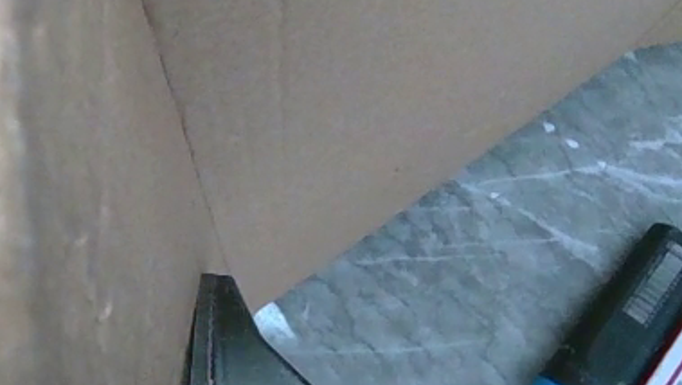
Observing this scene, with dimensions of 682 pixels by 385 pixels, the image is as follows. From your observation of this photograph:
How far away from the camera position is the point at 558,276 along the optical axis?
1.009 feet

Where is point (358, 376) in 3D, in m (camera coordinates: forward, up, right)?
(0.297, -0.069, 0.006)

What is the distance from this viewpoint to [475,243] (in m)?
0.311

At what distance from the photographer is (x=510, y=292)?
12.04 inches

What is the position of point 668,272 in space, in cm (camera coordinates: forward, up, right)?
(29.5, -2.8, 11.4)

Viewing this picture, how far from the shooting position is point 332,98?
0.475 feet

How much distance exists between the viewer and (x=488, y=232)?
312 mm

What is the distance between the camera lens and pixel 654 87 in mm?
328

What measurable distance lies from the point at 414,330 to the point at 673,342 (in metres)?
0.088

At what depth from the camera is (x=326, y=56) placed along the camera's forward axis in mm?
129

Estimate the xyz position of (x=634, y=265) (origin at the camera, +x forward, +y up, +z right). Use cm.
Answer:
(29.8, -2.6, 10.4)

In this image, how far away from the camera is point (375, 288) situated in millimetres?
306

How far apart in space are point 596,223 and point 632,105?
51 millimetres

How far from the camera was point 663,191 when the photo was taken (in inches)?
12.45

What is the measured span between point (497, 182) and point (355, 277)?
2.65 inches
